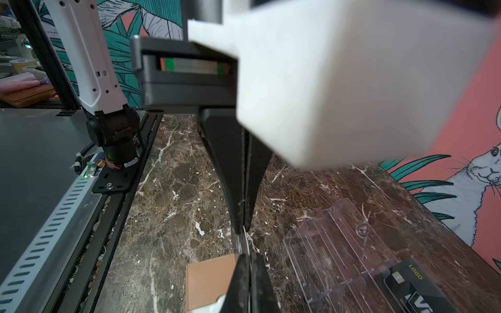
Left/right offset of the dark credit card with respect to the end effector?
=> Right by 200 mm
Camera distance of the dark credit card?
=> Approx. 213 mm
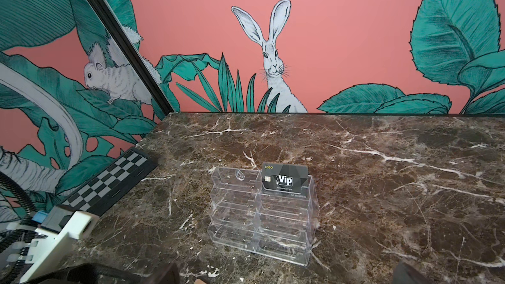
Camera distance of the black credit card?
=> Approx. 374 mm
